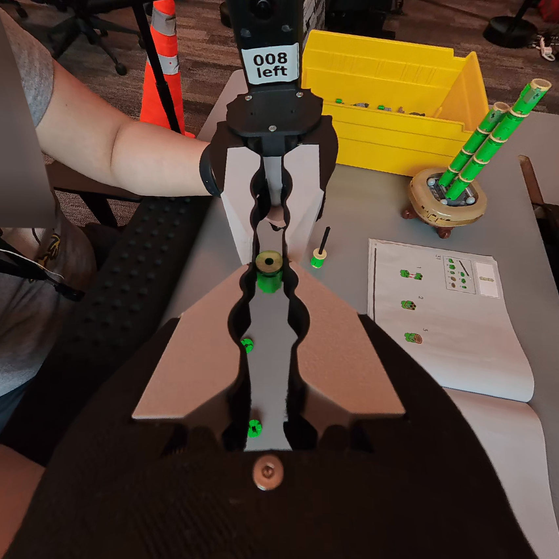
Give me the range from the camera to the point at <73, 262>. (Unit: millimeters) Roughly 392 mm.
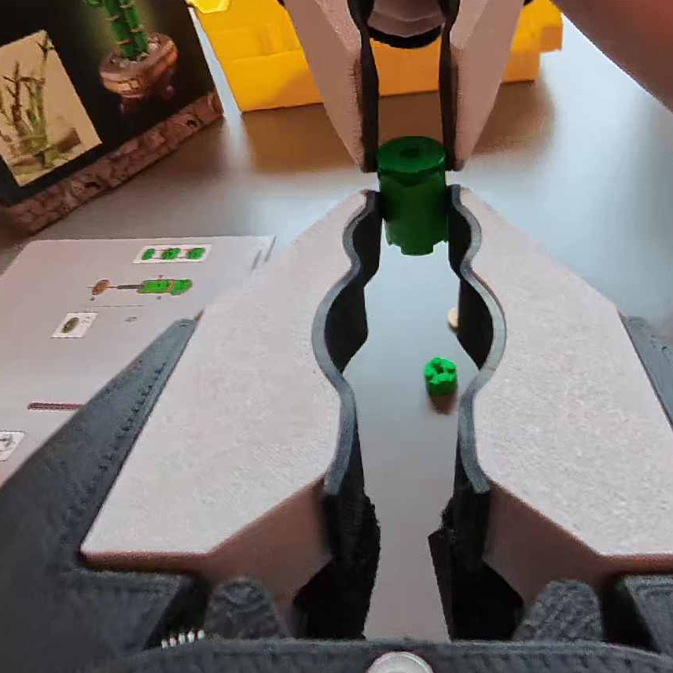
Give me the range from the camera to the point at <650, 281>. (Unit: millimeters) Roughly 329 mm.
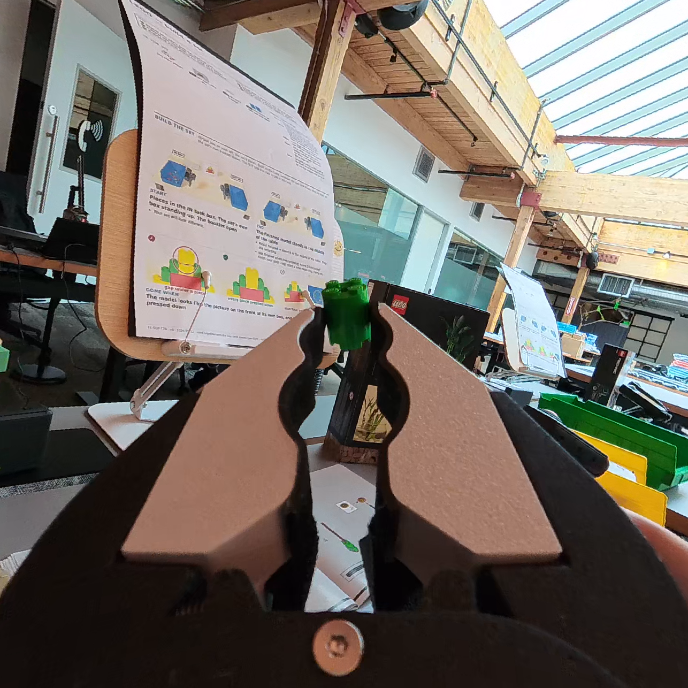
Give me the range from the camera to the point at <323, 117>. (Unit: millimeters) Roughly 3371 mm.
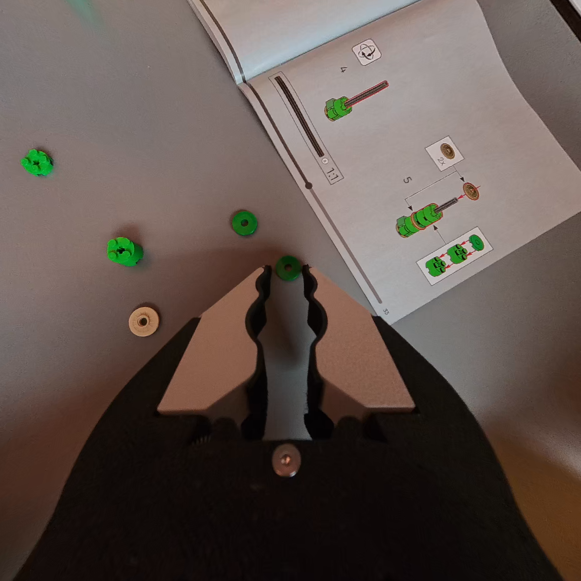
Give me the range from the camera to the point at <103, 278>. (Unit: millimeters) Roughly 153 mm.
